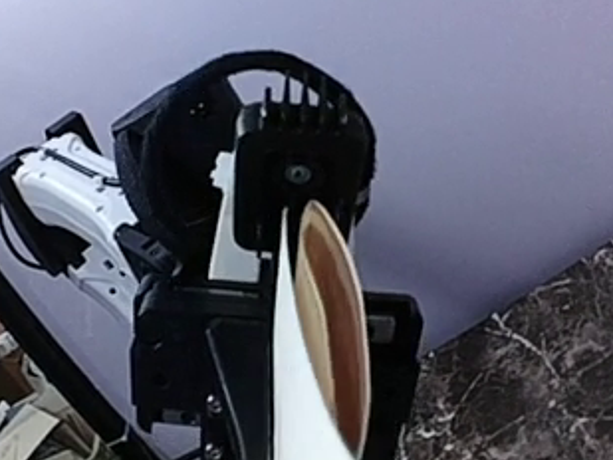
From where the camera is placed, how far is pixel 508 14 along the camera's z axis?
2.247 ft

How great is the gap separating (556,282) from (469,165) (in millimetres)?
165

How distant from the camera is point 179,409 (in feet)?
0.793

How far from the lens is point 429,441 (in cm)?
63.4

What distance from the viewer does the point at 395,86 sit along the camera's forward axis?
706mm

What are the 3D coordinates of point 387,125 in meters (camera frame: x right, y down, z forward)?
(0.087, -0.112, 0.721)

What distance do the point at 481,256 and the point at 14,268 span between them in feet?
1.807

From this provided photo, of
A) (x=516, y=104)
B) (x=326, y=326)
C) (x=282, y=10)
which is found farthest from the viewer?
(x=516, y=104)

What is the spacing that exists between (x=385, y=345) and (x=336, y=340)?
13.7 centimetres

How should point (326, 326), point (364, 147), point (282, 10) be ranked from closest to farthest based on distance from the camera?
point (326, 326) < point (364, 147) < point (282, 10)

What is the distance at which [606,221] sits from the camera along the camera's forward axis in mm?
769

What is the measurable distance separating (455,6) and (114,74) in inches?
14.53

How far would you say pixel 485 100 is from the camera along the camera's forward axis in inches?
28.16

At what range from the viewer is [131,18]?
0.669m

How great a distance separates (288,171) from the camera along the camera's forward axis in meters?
0.190

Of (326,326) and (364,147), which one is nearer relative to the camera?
(326,326)

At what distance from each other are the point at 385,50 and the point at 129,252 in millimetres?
424

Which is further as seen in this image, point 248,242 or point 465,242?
point 465,242

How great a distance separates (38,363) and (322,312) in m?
0.768

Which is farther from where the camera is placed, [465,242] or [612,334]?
[465,242]

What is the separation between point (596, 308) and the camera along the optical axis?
64.7 cm

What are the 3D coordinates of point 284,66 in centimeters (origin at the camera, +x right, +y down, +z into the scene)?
(-0.6, -4.7, 19.3)

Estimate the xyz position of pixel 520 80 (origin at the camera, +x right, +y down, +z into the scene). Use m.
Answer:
(0.235, -0.163, 0.709)
